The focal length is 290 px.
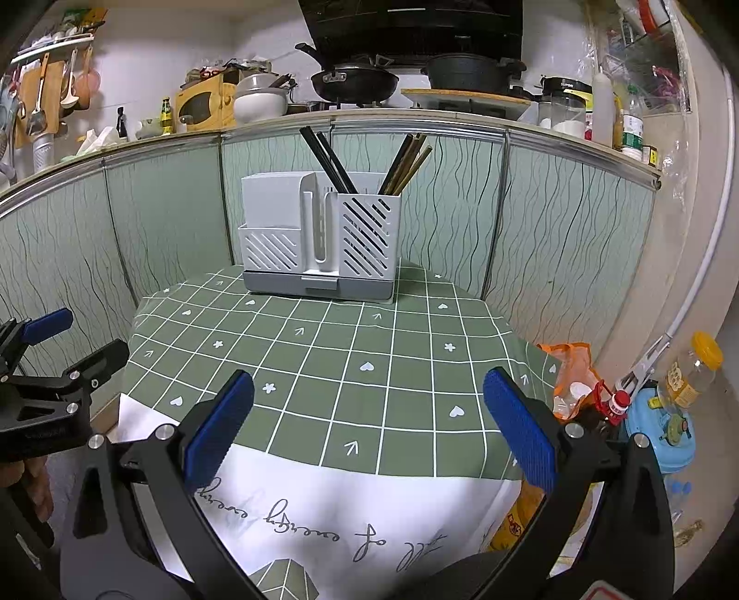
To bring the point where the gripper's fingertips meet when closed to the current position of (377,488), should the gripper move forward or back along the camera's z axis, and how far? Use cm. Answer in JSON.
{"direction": "forward", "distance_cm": 5.9}

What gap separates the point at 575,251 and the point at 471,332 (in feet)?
1.452

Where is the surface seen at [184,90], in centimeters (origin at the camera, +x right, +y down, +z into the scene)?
(-89.3, -100.4, 89.9)

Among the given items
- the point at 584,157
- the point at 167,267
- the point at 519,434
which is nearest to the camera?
the point at 519,434

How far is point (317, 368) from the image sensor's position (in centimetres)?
30.2

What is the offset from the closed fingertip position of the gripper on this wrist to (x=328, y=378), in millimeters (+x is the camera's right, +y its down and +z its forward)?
(-41, 52, 161)

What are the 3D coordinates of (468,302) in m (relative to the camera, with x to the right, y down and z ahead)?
(0.163, 0.011, 0.434)

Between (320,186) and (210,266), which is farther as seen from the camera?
(210,266)

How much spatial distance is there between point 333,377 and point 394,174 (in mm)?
246

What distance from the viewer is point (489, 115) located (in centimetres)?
75.4

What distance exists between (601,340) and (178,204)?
4.442 feet

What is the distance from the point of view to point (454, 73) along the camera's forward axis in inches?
25.36

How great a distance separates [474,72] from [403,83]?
47.9cm

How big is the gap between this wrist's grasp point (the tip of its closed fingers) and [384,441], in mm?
138

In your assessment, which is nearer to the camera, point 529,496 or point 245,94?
point 529,496

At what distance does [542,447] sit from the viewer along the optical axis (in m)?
0.061

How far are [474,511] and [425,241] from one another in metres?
0.630

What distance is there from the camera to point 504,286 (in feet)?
2.195

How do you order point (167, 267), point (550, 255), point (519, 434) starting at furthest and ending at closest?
point (167, 267) > point (550, 255) > point (519, 434)

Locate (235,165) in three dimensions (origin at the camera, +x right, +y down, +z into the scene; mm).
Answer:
(-444, -438, 819)

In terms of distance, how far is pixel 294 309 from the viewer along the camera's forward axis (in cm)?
40.0

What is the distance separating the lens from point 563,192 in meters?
0.507

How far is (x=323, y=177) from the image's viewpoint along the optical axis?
16.16 inches

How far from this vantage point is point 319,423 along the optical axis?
0.242m

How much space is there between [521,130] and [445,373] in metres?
0.564

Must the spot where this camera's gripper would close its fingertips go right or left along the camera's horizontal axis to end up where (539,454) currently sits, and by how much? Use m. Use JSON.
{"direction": "right", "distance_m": 0.049}
